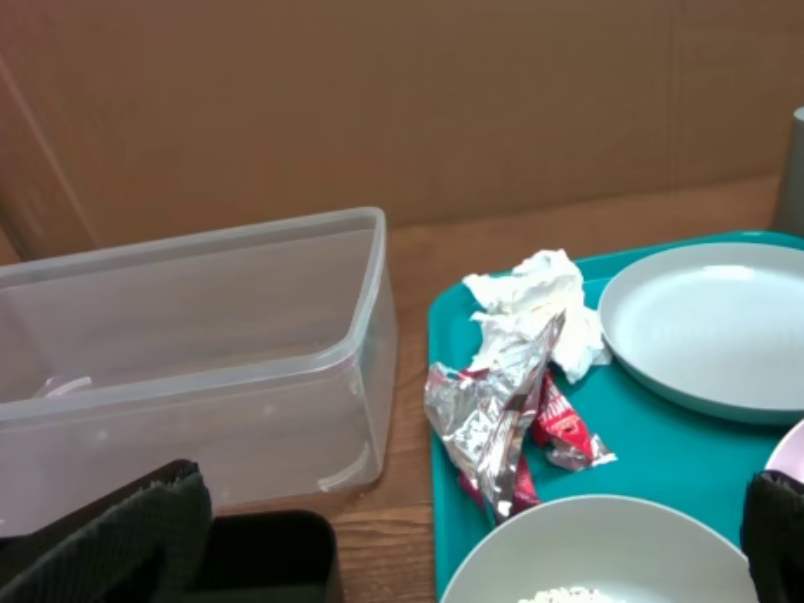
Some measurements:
What distance is the tissue @ (523, 298) from the camera at? I need it in inches. 14.4 inches
left or right for the tissue @ (523, 298) Right
Is the foil wrapper @ (481, 402) on the gripper's line, within 1.7 inches? No
